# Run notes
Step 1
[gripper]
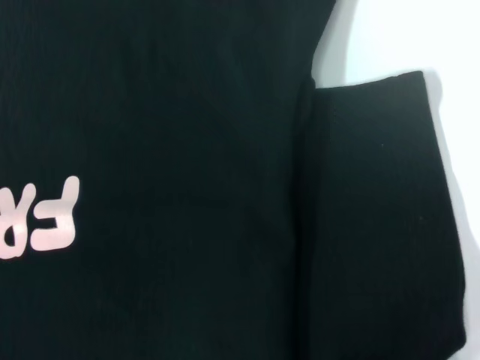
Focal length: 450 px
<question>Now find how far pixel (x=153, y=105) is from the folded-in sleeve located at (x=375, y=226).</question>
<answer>~155 mm</answer>
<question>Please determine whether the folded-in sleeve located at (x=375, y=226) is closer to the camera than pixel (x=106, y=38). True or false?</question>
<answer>True</answer>
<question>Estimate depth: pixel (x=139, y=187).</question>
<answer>~273 mm</answer>
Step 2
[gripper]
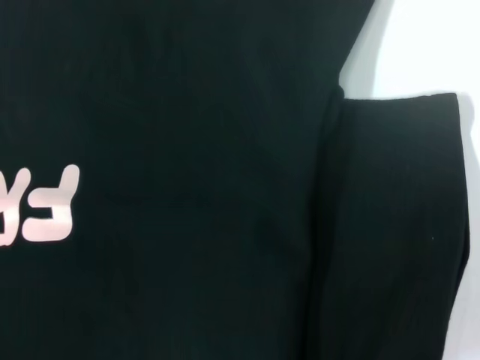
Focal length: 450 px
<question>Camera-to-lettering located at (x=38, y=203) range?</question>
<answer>~277 mm</answer>
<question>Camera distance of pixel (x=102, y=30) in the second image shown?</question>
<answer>~304 mm</answer>
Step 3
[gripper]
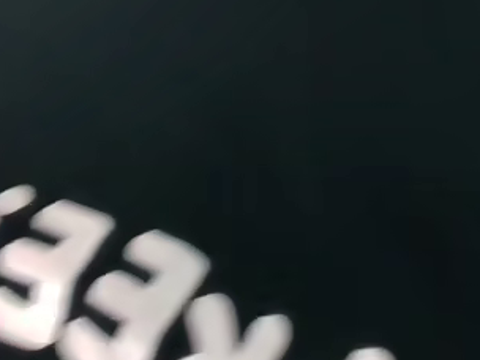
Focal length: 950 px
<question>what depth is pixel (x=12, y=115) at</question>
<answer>~397 mm</answer>
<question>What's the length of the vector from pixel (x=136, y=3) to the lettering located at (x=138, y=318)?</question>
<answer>~141 mm</answer>
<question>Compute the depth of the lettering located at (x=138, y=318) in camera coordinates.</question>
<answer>~335 mm</answer>
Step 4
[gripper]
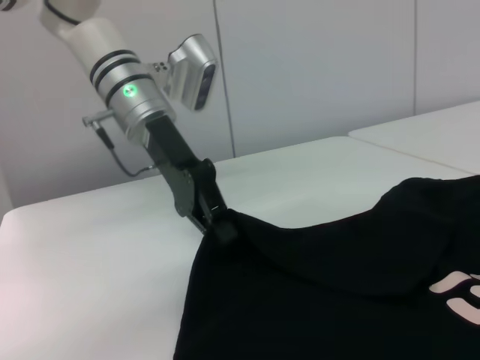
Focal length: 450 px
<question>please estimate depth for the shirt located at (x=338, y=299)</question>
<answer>~364 mm</answer>
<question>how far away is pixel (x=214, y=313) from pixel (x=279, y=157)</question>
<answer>~435 mm</answer>
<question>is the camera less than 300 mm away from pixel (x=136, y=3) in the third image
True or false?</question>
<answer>False</answer>
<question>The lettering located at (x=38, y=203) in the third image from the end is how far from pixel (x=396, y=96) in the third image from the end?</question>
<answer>~214 mm</answer>
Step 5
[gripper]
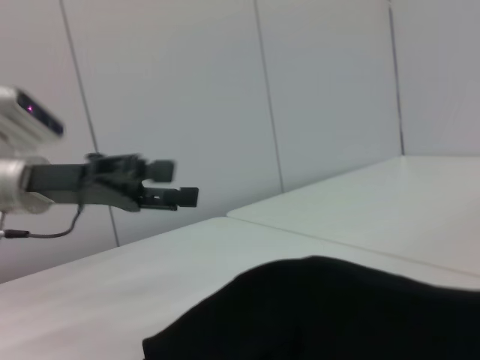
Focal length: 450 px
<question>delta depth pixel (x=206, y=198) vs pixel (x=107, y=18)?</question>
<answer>~154 mm</answer>
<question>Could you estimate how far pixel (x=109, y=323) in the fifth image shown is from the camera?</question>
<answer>~510 mm</answer>
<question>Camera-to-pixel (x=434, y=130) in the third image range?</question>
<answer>~331 mm</answer>
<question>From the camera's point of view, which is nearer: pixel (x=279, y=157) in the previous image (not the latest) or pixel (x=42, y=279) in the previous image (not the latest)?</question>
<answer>Pixel (x=42, y=279) in the previous image (not the latest)</answer>
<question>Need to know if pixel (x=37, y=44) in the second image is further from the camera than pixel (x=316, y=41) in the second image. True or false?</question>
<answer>True</answer>
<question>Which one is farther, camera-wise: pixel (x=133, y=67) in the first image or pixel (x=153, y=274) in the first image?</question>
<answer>Pixel (x=133, y=67) in the first image</answer>
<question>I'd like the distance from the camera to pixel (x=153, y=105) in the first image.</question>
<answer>~286 mm</answer>
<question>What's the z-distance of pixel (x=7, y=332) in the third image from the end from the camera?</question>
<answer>~350 mm</answer>
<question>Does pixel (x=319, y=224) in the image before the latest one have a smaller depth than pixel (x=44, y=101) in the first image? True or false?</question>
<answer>False</answer>
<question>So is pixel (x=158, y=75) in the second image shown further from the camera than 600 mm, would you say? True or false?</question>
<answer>False</answer>
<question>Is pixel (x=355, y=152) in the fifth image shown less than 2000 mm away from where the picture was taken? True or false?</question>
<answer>True</answer>
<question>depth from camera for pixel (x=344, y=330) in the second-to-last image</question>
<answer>~329 mm</answer>
